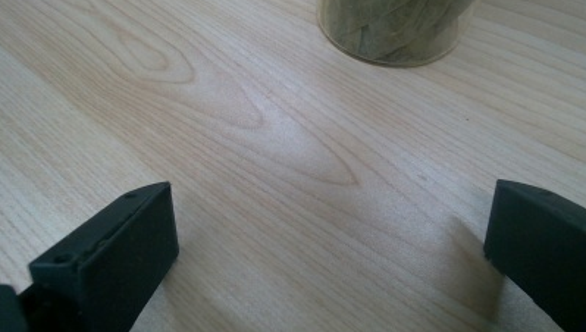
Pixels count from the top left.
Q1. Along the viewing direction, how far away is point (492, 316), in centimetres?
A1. 8.5

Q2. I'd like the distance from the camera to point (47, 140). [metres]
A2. 0.115

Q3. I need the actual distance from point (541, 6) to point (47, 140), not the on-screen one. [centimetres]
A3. 21.4

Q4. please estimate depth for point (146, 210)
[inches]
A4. 2.7

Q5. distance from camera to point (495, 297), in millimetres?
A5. 88

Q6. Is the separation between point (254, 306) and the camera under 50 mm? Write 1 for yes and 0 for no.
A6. 0

